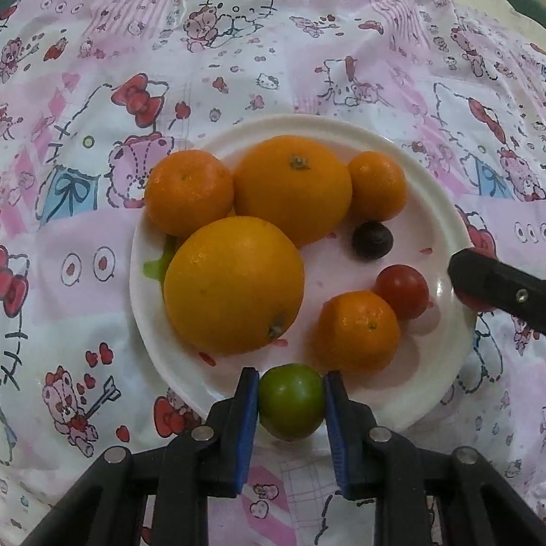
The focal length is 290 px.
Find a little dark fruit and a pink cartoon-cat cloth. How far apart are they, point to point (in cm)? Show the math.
Little dark fruit: at (372, 240), depth ~ 16.7 cm
Pink cartoon-cat cloth: at (51, 266), depth ~ 12.7 cm
Difference across the image ~ 18.9 cm
Depth difference = 16.7 - 12.7 = 4.0 cm
Straight-line distance = sqrt(difference across the image**2 + depth difference**2) = sqrt(18.9**2 + 4.0**2) = 19.3 cm
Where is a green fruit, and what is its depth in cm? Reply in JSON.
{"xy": [291, 401], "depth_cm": 10.6}
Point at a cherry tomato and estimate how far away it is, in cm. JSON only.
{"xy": [403, 291], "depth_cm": 14.9}
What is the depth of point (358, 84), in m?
0.19
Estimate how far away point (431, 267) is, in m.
0.17
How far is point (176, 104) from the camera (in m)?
0.16
